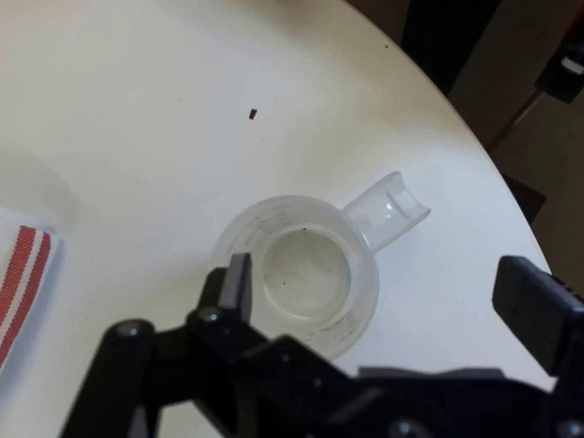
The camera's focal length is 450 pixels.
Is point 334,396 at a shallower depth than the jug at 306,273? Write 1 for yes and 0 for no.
1
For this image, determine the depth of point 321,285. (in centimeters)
29.8
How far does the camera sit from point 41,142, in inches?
13.5
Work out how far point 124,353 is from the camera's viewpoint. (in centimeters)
10.0
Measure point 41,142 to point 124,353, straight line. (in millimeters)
303
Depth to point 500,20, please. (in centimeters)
101.8
